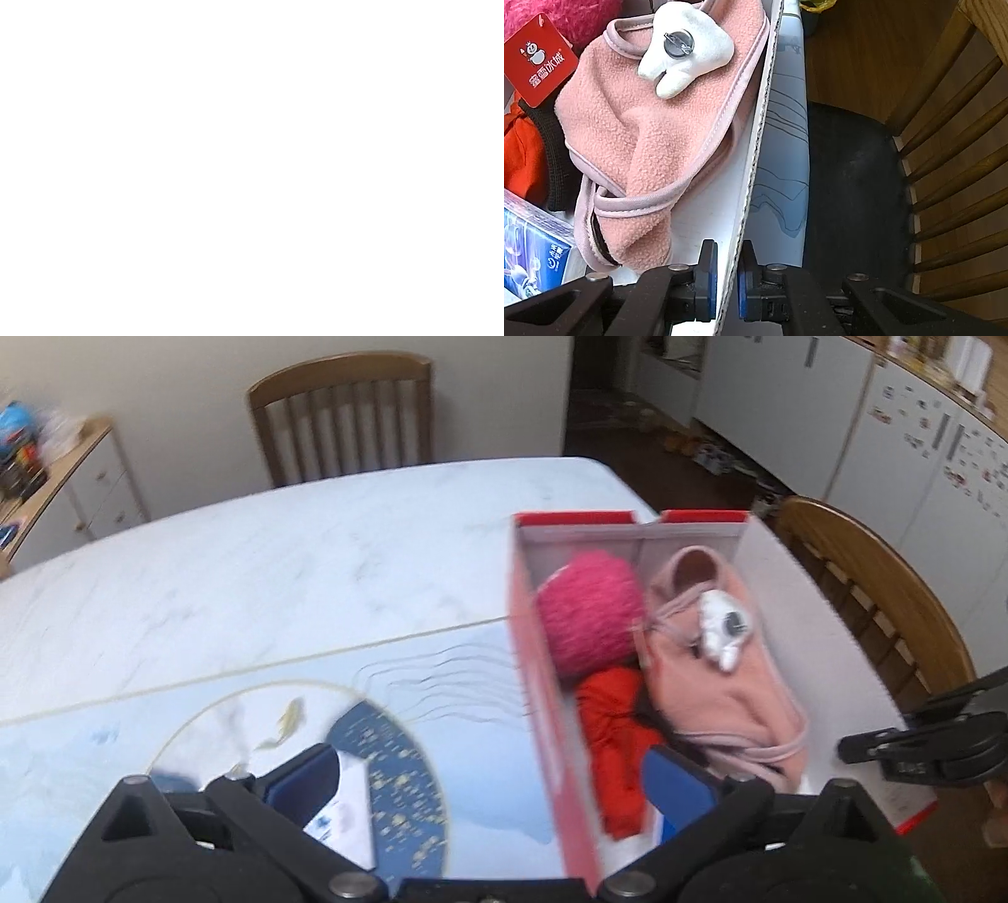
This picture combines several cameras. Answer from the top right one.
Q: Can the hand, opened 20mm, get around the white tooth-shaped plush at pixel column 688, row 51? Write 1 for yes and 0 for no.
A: 0
